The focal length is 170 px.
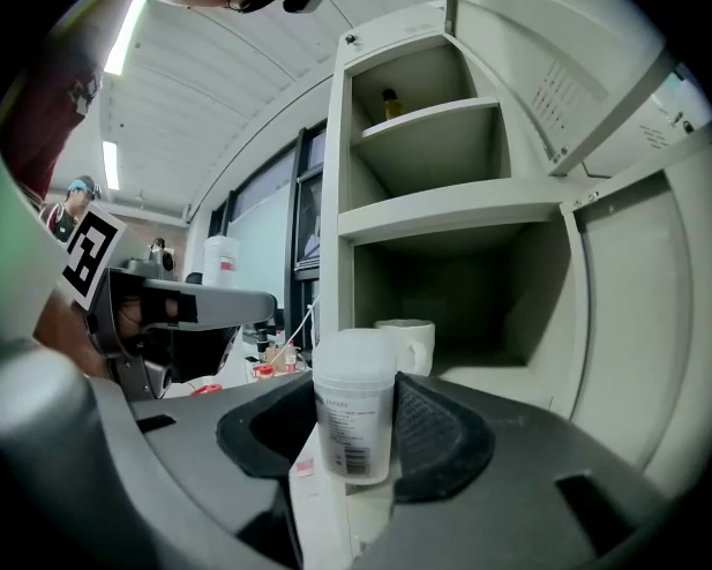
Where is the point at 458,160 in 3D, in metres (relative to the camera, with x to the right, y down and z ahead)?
(0.243, -0.295, 0.328)

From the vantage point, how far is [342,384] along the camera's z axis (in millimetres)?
78

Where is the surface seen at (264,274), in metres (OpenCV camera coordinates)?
(-0.919, -0.112, 1.642)

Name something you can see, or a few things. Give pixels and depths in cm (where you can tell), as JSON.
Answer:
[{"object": "translucent lidded container", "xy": [353, 414], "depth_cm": 7.7}, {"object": "small bottle", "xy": [390, 105]}, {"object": "locker", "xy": [446, 214], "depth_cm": 15.2}, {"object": "white mug", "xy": [410, 343]}]

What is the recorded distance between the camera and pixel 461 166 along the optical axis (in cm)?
34.7

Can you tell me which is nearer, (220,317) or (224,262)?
(220,317)

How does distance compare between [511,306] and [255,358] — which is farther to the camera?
[255,358]

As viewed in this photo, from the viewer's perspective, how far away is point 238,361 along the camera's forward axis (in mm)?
1074

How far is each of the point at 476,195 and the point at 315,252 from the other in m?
1.27

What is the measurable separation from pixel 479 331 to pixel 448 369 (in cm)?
25.8

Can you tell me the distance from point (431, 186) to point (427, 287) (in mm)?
304

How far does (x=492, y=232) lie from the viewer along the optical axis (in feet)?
0.83

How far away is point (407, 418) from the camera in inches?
2.90

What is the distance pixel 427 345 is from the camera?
0.766 ft

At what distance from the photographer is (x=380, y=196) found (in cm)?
42.5

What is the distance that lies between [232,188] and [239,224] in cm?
82.8

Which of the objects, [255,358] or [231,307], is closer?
[231,307]

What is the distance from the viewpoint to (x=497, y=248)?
1.124 ft
